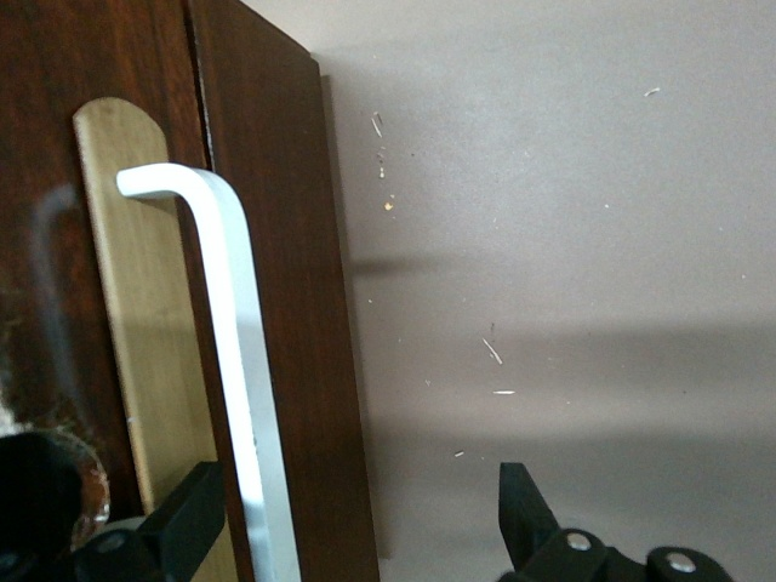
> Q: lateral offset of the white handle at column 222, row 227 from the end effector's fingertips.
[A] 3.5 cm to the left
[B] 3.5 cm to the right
[A]
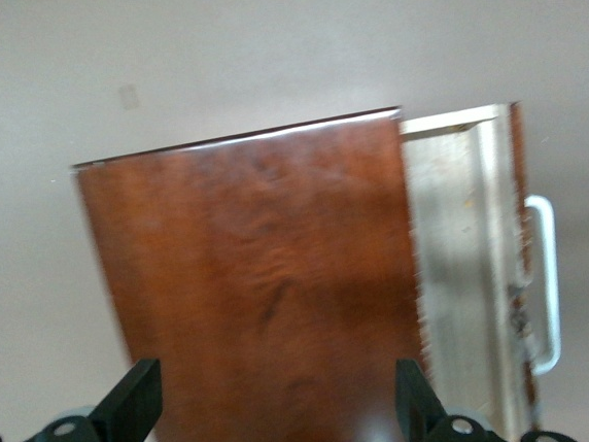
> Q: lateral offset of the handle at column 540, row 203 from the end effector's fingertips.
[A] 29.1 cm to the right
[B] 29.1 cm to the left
[A]
